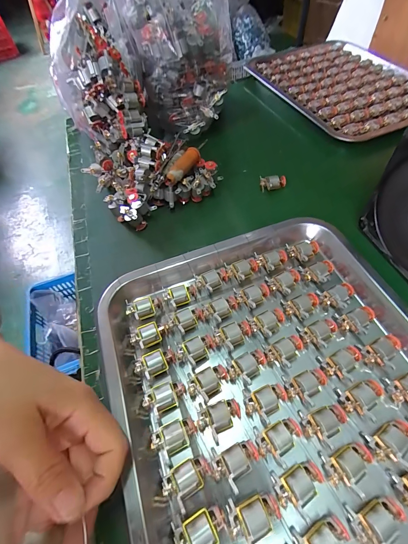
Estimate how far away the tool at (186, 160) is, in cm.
35.4
